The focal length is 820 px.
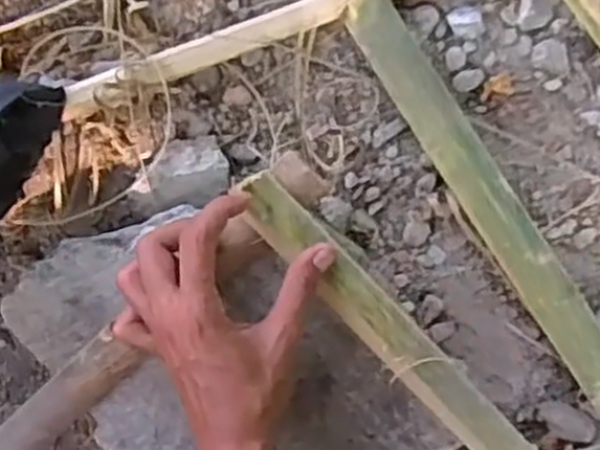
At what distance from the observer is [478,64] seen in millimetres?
635

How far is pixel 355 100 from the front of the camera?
2.056ft

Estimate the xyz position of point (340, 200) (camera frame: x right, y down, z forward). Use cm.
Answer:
(2.6, -1.6, 61.8)

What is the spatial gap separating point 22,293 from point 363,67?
0.966 ft

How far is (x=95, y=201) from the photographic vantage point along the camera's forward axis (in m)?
0.599

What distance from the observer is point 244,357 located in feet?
1.574

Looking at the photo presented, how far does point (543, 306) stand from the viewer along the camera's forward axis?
60.8cm

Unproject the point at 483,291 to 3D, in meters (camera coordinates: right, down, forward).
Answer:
(0.132, 0.053, 0.642)

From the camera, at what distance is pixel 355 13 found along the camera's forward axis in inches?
23.57

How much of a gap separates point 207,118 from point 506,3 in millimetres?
226

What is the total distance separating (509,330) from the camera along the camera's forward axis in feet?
2.102

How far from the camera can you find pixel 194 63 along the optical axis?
597mm

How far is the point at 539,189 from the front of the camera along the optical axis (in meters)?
0.645

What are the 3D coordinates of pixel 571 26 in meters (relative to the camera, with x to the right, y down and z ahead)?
(0.184, -0.136, 0.639)
